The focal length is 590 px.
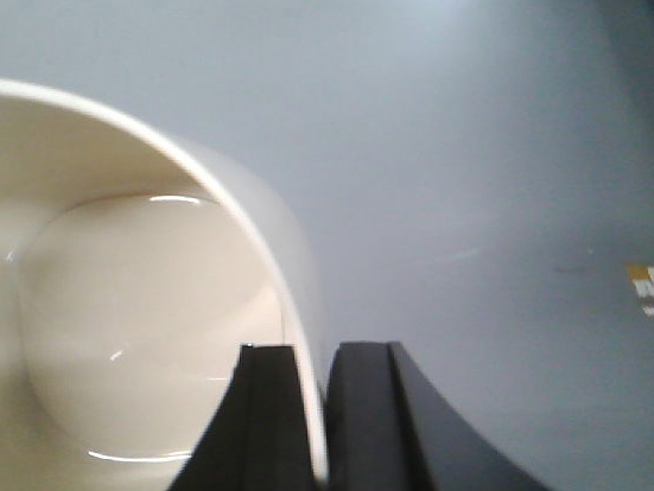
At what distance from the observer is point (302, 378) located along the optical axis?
9.6cm

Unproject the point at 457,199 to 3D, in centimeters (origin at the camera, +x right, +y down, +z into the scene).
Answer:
(28.0, -9.9, 126.2)

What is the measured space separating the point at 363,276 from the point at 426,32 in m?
0.484

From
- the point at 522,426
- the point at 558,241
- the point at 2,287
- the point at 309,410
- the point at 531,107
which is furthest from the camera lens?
the point at 531,107

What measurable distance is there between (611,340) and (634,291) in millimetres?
113

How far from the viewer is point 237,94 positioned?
1032mm

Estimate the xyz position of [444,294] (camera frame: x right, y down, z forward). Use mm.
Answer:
(230, 97, 1160)

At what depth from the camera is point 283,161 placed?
1.272 m

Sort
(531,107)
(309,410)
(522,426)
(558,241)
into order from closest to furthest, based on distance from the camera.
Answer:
1. (309,410)
2. (522,426)
3. (558,241)
4. (531,107)

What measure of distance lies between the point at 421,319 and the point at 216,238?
100.7 cm

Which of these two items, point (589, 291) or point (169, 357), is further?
point (589, 291)

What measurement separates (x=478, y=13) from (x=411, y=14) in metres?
0.246

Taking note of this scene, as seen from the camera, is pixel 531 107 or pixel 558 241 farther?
pixel 531 107

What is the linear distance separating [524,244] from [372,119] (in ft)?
1.360

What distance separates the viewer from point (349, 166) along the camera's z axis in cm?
134.0

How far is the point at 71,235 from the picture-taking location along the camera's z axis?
0.550ft

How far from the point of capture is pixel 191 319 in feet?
0.563

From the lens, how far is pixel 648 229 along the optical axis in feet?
3.858

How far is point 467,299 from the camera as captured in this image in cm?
115.0

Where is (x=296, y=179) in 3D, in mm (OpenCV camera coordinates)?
(-67, -144, 1276)

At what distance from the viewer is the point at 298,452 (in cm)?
8.2

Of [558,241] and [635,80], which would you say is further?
[635,80]

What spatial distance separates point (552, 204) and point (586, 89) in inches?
13.18
